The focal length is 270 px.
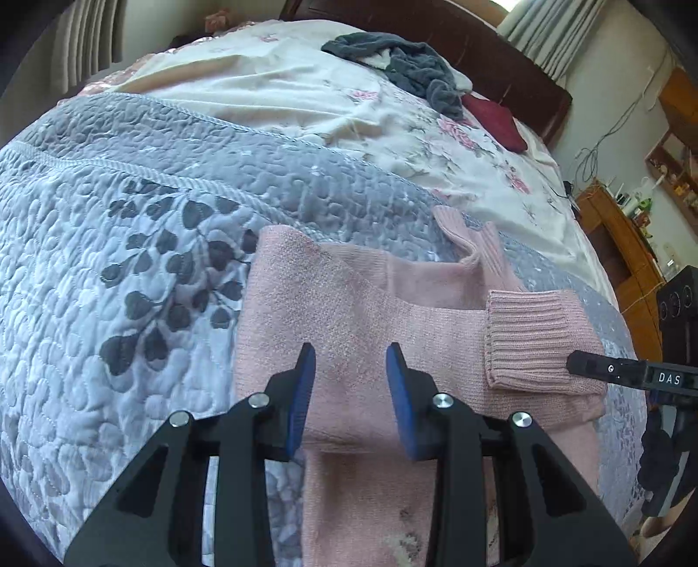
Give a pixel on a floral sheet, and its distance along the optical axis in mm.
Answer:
(415, 144), 488 mm

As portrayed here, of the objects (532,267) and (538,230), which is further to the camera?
(538,230)

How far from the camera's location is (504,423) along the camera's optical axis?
68 mm

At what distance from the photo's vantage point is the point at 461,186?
1.498ft

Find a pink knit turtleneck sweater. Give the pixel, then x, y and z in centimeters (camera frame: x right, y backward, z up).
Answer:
(349, 305), at (-0.1, -18.5, -1.3)

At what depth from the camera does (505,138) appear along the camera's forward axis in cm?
85.1

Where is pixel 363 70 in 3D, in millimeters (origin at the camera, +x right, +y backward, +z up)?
(42, -668, 712)

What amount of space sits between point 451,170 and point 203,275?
1.672 ft

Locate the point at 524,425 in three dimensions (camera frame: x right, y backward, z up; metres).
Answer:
(0.053, -0.061, -0.042)

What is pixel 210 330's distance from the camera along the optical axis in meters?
0.165

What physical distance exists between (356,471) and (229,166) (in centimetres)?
28.3

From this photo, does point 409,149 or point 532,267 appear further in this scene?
point 409,149

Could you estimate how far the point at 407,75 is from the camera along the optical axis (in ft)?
2.267

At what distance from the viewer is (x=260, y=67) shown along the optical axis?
0.405 meters

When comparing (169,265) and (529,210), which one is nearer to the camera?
(169,265)

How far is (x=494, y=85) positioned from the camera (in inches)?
41.33

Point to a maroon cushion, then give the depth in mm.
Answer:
(495, 120), 860 mm

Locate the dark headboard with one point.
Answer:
(502, 48)

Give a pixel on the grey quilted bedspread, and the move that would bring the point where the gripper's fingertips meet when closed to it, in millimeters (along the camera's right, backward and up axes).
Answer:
[131, 262], offset (-159, -16, 53)

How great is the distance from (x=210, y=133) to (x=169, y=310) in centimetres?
25.0

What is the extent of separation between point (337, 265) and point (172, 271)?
0.399ft

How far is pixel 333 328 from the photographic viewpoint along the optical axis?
166mm
